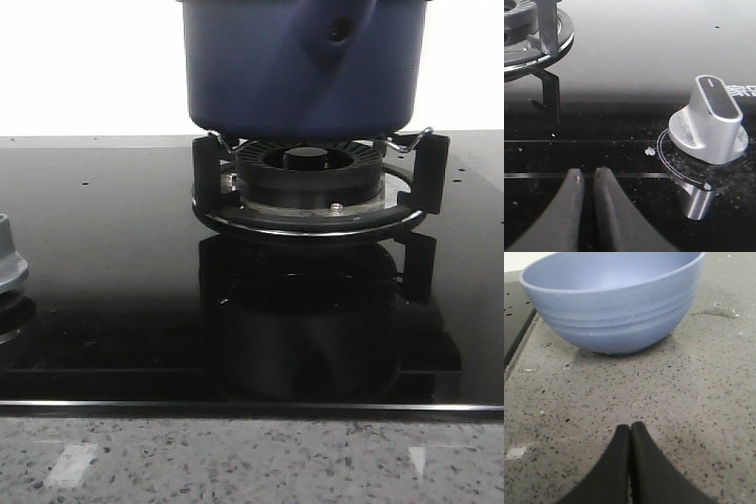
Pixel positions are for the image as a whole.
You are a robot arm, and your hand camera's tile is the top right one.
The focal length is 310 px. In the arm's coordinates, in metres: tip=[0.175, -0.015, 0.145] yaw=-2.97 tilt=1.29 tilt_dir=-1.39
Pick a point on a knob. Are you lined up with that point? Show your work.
Knob: pixel (710, 122)
Spot straight below the gripper: (587, 244)
Offset right in the image ≈ 0.059 m
Offset up in the image ≈ 0.046 m
Image right, in the arm's axes = (cos(yaw), sin(yaw)) = (cos(-2.97), sin(-2.97)) = (-0.985, -0.171)
Image up, in the arm's axes = (-sin(yaw), cos(yaw)) = (0.171, -0.985)
Move = offset right * image right + offset up * image up = 0.059 * (-0.985, -0.171) + 0.046 * (0.171, -0.985) = (-0.050, -0.055) m
New position = tip + move = (0.175, -0.015) + (-0.050, -0.055) = (0.125, -0.070) m
Distance to move = sqrt((-0.050)^2 + (-0.055)^2) = 0.074 m
Lined up (within 0.02 m)? 0.074 >= 0.02, so no
